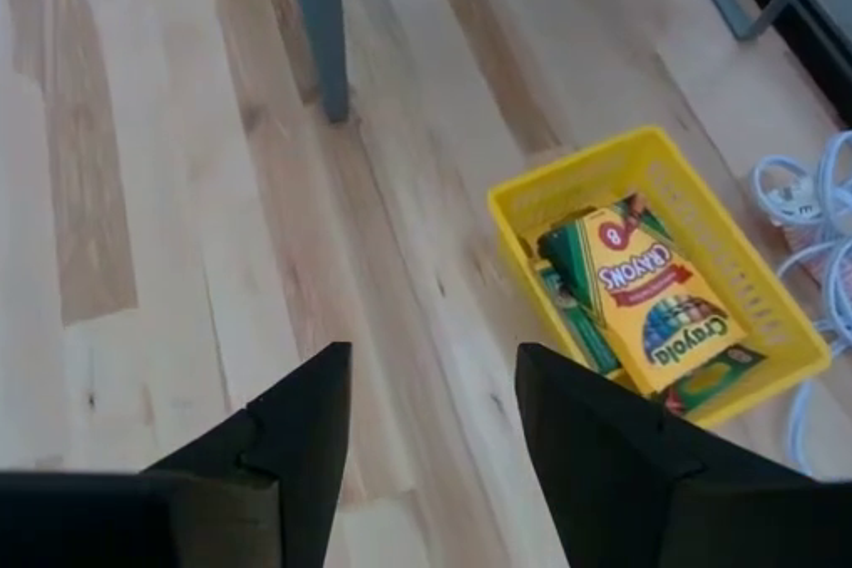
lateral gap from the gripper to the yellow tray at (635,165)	right by 13.9 cm
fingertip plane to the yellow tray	22.9 cm
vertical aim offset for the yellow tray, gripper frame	up by 0.2 cm
